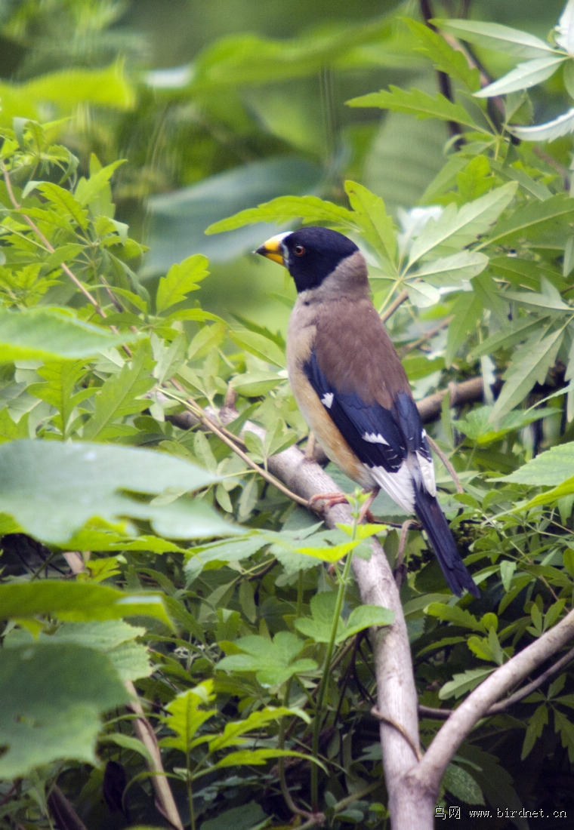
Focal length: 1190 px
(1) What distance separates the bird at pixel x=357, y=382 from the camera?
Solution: 21.2 inches
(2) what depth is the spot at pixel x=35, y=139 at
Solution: 15.6 inches
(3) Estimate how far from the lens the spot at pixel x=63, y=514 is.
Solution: 9.9 inches
